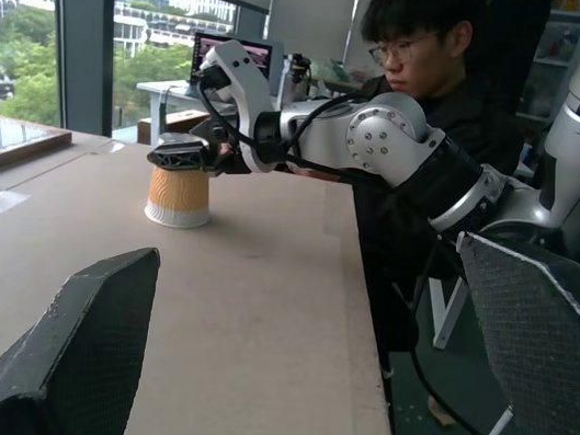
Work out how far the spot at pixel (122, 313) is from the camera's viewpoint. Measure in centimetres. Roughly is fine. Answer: 8 centimetres.
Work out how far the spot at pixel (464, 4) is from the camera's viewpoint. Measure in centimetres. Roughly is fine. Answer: 79 centimetres.
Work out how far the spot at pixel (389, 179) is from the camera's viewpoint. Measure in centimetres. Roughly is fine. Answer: 36 centimetres.
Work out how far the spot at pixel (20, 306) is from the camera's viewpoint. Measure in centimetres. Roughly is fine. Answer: 29 centimetres.
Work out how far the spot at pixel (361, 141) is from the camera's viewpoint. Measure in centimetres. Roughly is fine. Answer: 35 centimetres.
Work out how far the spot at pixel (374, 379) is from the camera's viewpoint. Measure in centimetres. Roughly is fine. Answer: 28 centimetres.
